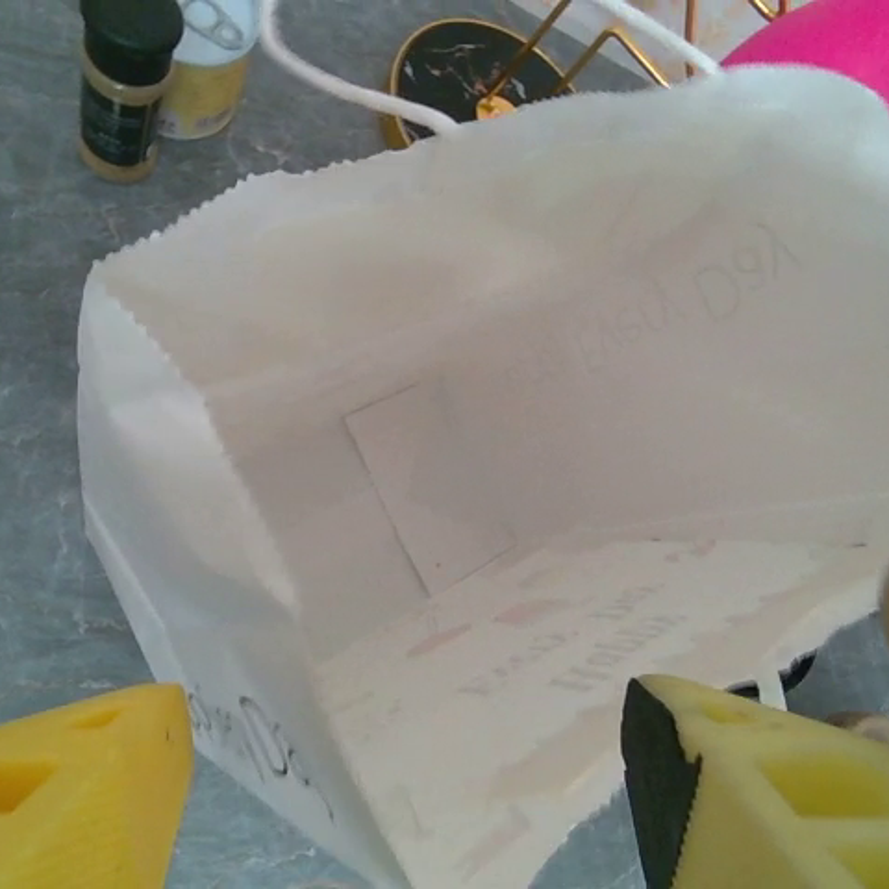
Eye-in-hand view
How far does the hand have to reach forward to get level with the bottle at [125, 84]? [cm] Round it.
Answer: 28 centimeters
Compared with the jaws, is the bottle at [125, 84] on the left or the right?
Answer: left
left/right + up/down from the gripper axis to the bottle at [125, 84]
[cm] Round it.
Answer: left 12 centimeters; up 8 centimeters
